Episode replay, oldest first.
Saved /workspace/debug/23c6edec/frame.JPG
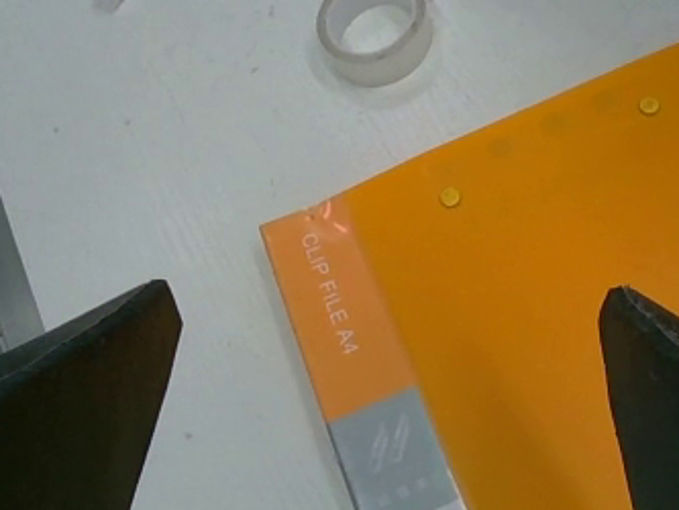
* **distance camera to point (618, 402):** 13.7 cm
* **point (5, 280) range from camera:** 38.2 cm
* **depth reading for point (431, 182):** 31.4 cm
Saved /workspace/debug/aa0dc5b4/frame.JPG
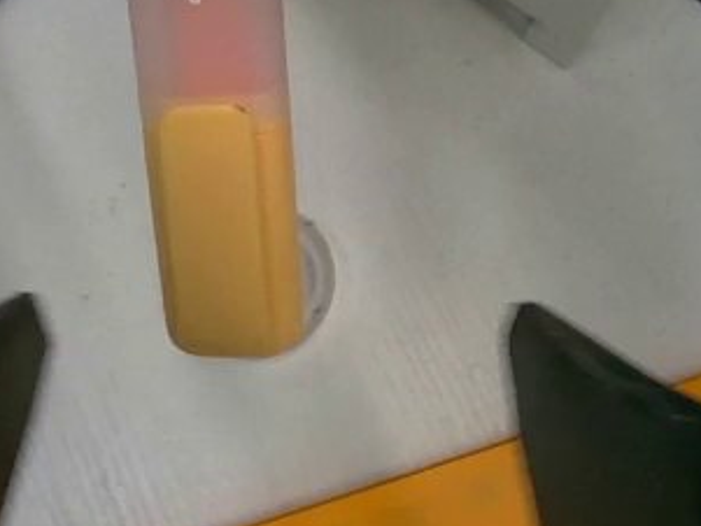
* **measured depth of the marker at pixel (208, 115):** 13.4 cm
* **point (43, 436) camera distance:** 30.2 cm
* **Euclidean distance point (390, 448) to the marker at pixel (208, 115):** 19.3 cm
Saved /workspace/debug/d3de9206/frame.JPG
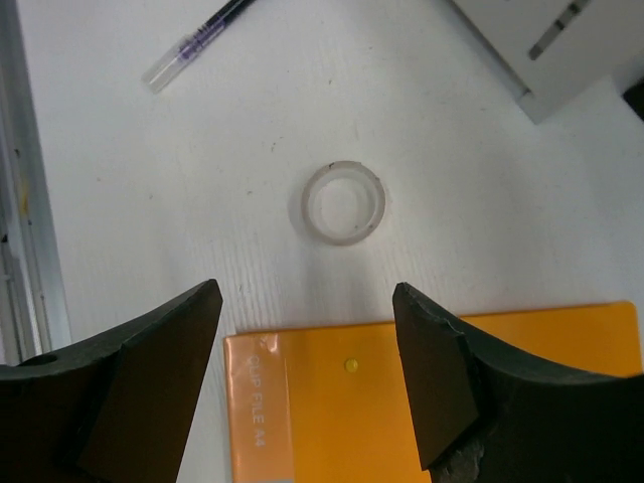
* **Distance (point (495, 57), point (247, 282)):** 21.5 cm
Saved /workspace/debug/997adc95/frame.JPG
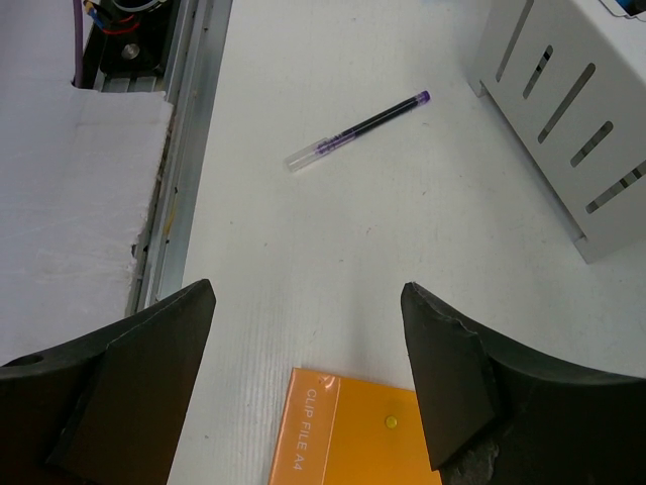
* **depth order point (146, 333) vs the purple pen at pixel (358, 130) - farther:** the purple pen at pixel (358, 130)
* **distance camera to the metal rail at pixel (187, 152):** 38.8 cm
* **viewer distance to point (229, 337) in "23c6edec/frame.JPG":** 33.0 cm
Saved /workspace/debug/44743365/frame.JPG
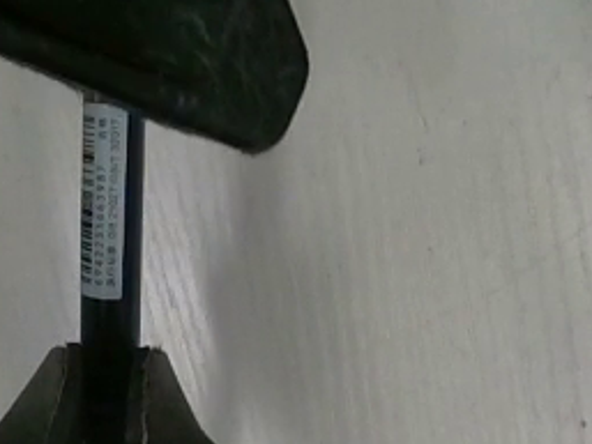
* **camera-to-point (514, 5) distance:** 19.3 cm
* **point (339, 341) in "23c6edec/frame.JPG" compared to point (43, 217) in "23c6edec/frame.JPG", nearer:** point (339, 341) in "23c6edec/frame.JPG"
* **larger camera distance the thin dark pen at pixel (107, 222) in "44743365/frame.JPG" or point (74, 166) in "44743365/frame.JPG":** point (74, 166) in "44743365/frame.JPG"
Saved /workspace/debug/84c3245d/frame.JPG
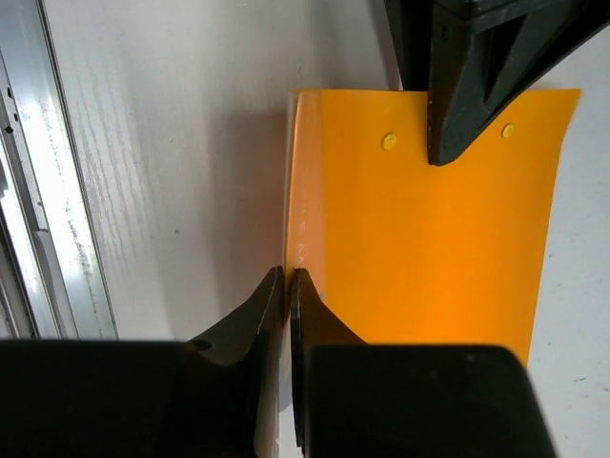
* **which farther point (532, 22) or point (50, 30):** point (50, 30)
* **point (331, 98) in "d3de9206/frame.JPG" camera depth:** 25.5 cm
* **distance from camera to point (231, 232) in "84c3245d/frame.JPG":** 21.3 cm
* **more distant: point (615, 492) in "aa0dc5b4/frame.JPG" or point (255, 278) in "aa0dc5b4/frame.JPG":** point (255, 278) in "aa0dc5b4/frame.JPG"
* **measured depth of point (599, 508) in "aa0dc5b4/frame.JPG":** 11.0 cm
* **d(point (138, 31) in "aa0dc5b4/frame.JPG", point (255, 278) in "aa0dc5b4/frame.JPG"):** 4.1 cm
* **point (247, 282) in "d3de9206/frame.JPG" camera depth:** 25.2 cm
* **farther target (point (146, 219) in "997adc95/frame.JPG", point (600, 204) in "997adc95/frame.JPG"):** point (146, 219) in "997adc95/frame.JPG"
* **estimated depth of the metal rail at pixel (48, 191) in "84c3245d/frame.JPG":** 18.3 cm
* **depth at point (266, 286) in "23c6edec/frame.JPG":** 33.4 cm
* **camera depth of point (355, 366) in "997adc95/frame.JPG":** 29.6 cm
